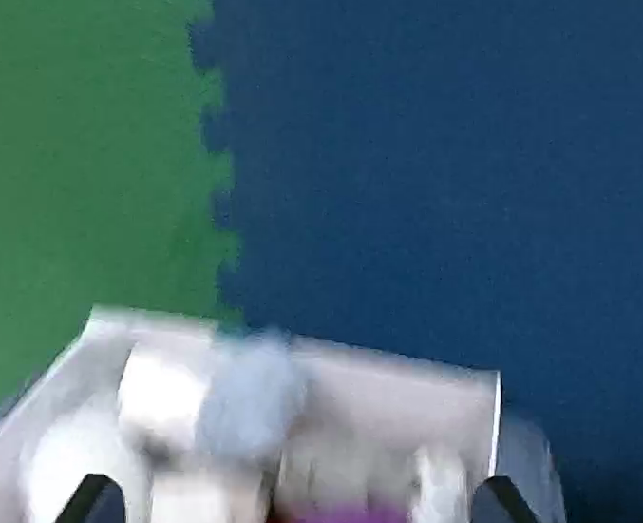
Q1. Point (501, 251) — depth?
A1. 42.2 centimeters from the camera.

Q2. Check whether point (226, 199) lies at a greater depth than point (395, 424). Reply YES or NO.
A2. YES

Q3. Pick the farther one: point (51, 117) or point (317, 80).
A3. Point (51, 117), I'd say.

Q4. Roughly how far is point (103, 135) from point (501, 251) in the actual scene?
A4. About 34.1 centimeters.

Q5. distance from camera to point (103, 135)?
A5. Point (103, 135) sits about 47.3 centimeters away.

Q6. Can you measure point (395, 424) to point (215, 258)?
A6. The distance is about 22.7 centimeters.

